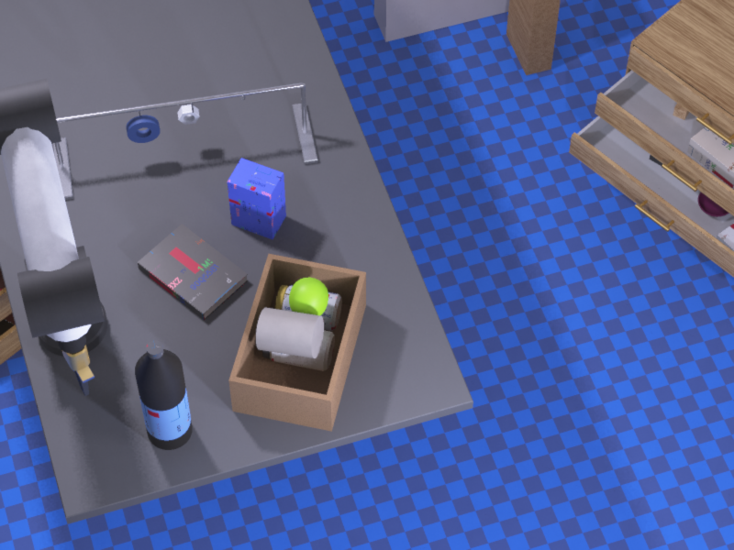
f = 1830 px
(1) What's the depth of the bottle at column 163, row 397 in this frame, in m? Answer in a sentence.
Solution: The bottle at column 163, row 397 is at a depth of 3.38 m.
(2) Can you tell how far the box at column 257, row 198 is from the camera, in m? Answer in a sentence.
Solution: The distance between the lens and the box at column 257, row 198 is 3.72 m.
(3) Report the depth value at pixel column 417, row 332. Report lengths in m. Answer in a sentence.
Solution: Pixel column 417, row 332 appears at a camera distance of 3.70 m.
(4) I want the depth gap: how far behind the nut at column 188, row 115 is pixel column 506, row 45, in m? Answer in a sentence.
Solution: How much farther pixel column 506, row 45 is than the nut at column 188, row 115 from the camera: 1.41 m.
